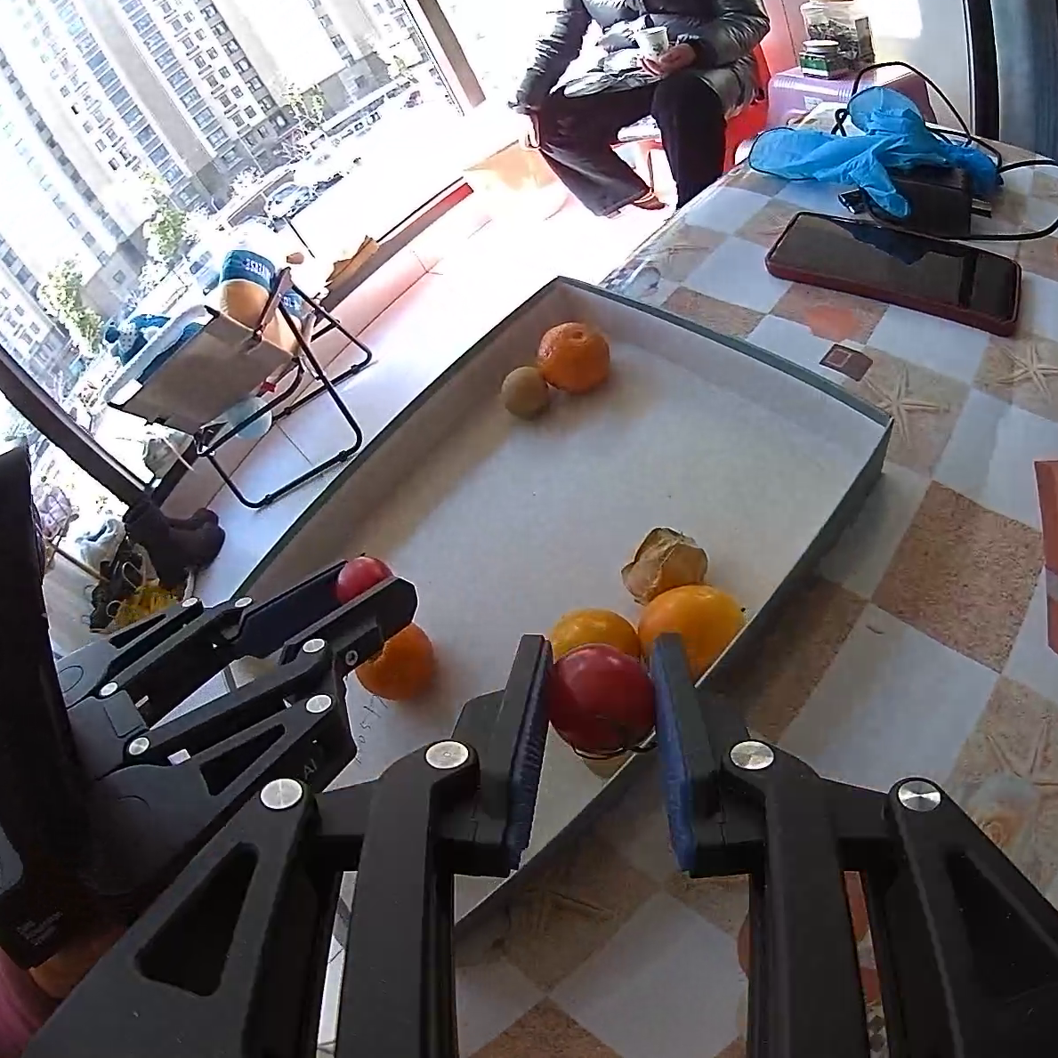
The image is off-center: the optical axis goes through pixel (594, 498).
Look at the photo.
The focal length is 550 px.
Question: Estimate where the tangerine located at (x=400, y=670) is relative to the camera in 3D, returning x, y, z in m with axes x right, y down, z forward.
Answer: -0.081, 0.065, 0.204

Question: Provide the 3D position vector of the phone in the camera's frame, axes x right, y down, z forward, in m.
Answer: 0.203, -0.134, 0.254

